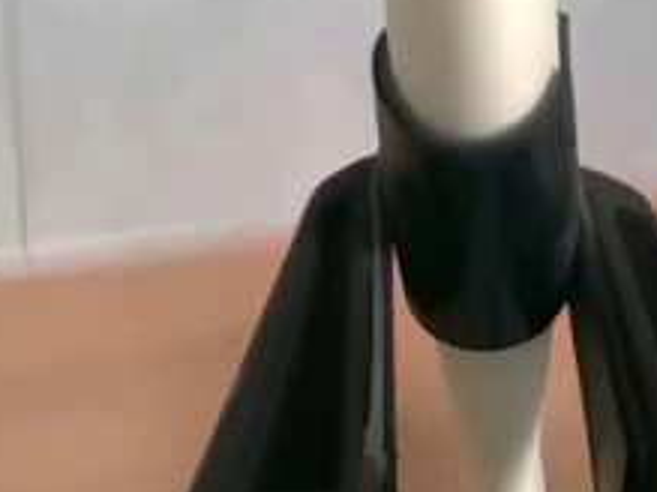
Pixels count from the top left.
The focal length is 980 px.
For pixel [187, 205] versus pixel [55, 334], the deeper object is pixel [187, 205].
Seen from the camera, pixel [310, 85] lies at a depth of 78.5 cm.
The estimated depth of pixel [7, 28] from the camera is 66.2 cm.
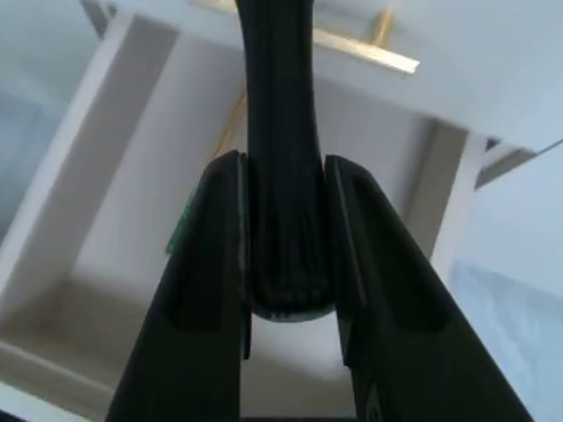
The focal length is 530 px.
For pixel [16, 64] versus pixel [514, 132], the deeper object is pixel [16, 64].
Seen from the camera, pixel [520, 132] lies at a depth of 47.8 cm.
The estimated depth of pixel [549, 381] from the camera is 97.6 cm.
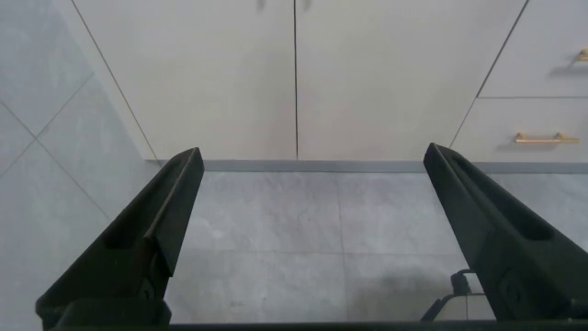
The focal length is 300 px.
For pixel [179, 59] versus pixel [41, 205], the deeper object is pixel [179, 59].
Seen from the camera, pixel [157, 90] lies at a depth of 71.6 cm.
The estimated depth of pixel [435, 44] from the camera is 61.6 cm.
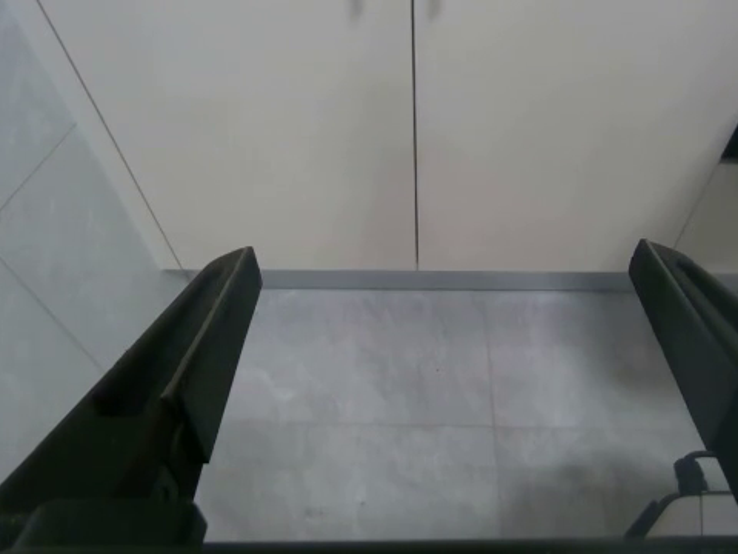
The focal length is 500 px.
Seen from the camera, pixel [425, 505] lies at a depth of 74.9 cm.
The estimated depth of pixel [205, 122] from the camera is 69.9 cm.
